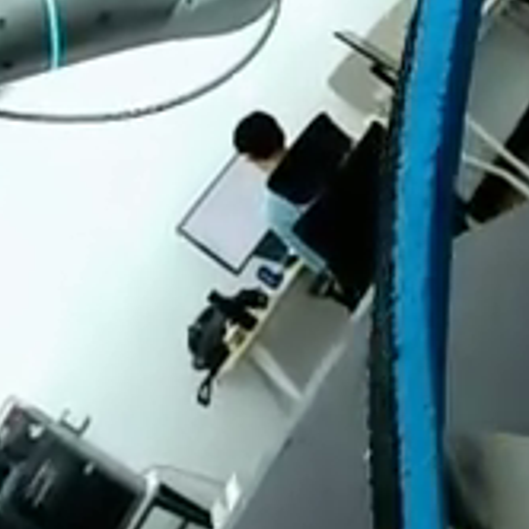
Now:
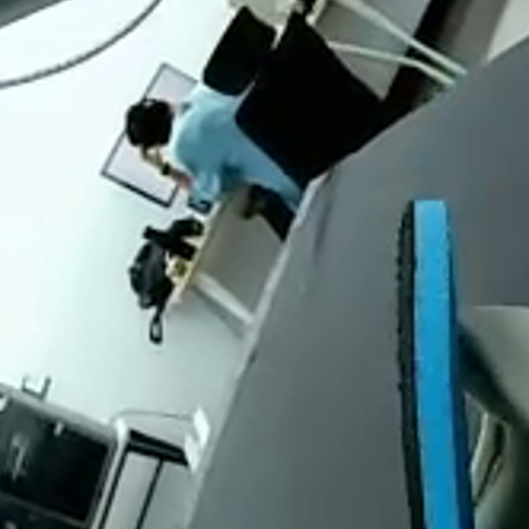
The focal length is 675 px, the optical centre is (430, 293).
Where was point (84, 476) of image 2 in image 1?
[105, 519]
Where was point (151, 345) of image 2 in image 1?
[197, 406]
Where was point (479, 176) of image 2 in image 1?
out of view
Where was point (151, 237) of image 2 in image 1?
[215, 301]
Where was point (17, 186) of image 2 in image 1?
[92, 224]
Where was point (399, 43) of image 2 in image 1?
[490, 150]
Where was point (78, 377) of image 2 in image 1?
[118, 423]
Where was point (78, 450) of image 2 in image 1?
[103, 493]
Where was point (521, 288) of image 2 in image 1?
out of view
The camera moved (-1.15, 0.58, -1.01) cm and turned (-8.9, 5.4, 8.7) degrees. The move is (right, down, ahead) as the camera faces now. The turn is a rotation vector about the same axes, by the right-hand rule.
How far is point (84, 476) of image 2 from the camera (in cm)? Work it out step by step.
In image 1: (105, 519)
Lens distortion: too large to triangulate
Depth by eye ≈ 226.5 cm
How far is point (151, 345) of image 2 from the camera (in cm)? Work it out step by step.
In image 1: (197, 406)
Lens distortion: too large to triangulate
Depth by eye ≈ 278.3 cm
